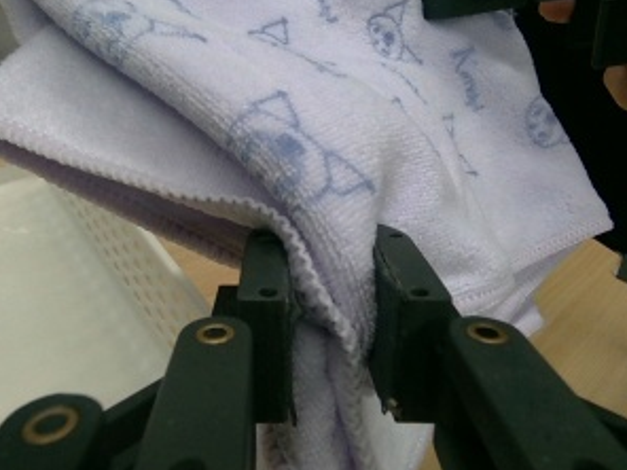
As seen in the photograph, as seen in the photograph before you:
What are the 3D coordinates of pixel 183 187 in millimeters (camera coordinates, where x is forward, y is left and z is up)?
(87, 25, 9)

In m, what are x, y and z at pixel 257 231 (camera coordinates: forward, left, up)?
(0.096, 0.012, 0.001)

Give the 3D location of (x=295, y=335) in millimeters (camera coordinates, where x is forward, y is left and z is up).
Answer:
(93, 4, -20)

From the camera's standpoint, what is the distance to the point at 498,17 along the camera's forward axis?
0.20 metres

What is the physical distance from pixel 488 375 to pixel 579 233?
152 millimetres

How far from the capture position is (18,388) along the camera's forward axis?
25.5 centimetres

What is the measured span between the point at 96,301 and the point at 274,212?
265mm

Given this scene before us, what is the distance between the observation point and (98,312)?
30.3 cm

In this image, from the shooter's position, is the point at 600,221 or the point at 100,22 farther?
the point at 600,221

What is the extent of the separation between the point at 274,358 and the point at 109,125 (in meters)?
0.05

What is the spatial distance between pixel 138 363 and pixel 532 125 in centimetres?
25.5

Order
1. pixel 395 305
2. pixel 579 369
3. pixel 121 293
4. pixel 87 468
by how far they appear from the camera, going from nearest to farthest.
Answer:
pixel 87 468 → pixel 395 305 → pixel 121 293 → pixel 579 369

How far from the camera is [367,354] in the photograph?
0.09 meters

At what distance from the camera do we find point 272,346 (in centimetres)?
7.6

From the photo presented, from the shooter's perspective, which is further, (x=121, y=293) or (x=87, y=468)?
(x=121, y=293)

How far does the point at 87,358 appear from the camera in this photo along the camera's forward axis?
0.28 m

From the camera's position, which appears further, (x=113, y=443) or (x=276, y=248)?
(x=276, y=248)

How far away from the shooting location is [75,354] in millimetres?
278

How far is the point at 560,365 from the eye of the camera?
36.7cm

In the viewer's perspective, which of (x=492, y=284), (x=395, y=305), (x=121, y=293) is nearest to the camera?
(x=395, y=305)

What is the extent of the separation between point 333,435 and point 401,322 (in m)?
0.03

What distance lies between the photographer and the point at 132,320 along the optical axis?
0.30 metres
